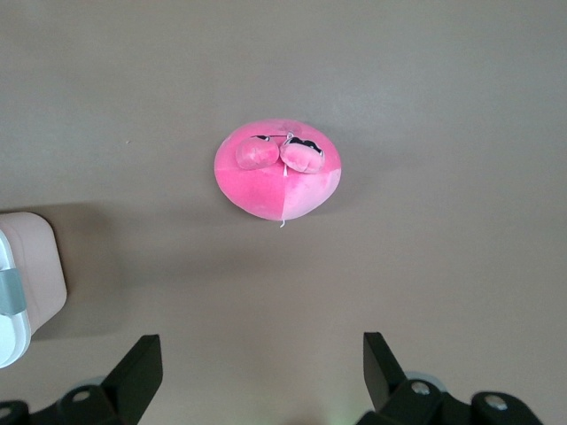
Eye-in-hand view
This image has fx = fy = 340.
Would a left-to-right scan of this photo reach the lid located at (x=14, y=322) before the plush?
A. no B. yes
B. yes
Is a small leftward camera yaw a good way to centre the lid?
A. no B. yes
B. yes
